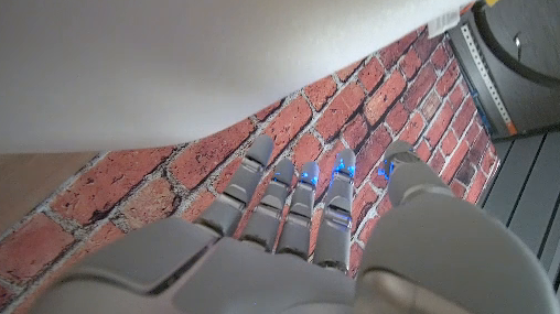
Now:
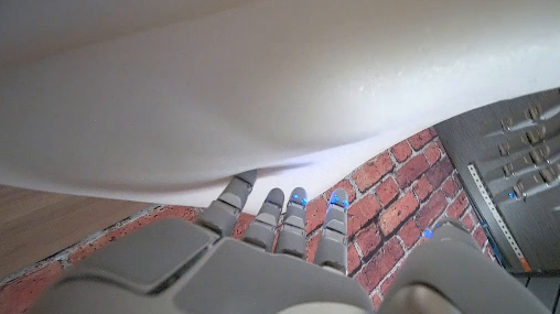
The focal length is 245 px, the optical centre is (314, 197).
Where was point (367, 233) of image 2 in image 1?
[353, 125]
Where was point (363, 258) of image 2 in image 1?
[351, 151]
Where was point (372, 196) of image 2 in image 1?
[354, 84]
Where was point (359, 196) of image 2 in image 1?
[341, 87]
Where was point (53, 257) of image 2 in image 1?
[35, 210]
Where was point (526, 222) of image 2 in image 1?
[517, 84]
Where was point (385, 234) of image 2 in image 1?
[371, 123]
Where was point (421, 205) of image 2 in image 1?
[409, 84]
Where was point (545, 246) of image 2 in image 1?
[532, 106]
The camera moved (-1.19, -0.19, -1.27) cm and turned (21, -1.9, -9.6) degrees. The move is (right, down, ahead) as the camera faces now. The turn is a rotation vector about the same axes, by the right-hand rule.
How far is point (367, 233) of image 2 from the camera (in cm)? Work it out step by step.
Same point in image 1: (353, 125)
Lens distortion: small, but non-square pixels can throw off triangulation
Estimated depth ≈ 66.1 cm
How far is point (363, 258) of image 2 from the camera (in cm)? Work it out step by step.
Same point in image 1: (351, 151)
Lens distortion: small
Corrected for the turn = (351, 151) rotated by (-21, 1.9, 9.6) degrees = (359, 249)
Disparity in y = 249 - 258 = -9 px, too small to triangulate
Estimated depth ≈ 63.5 cm
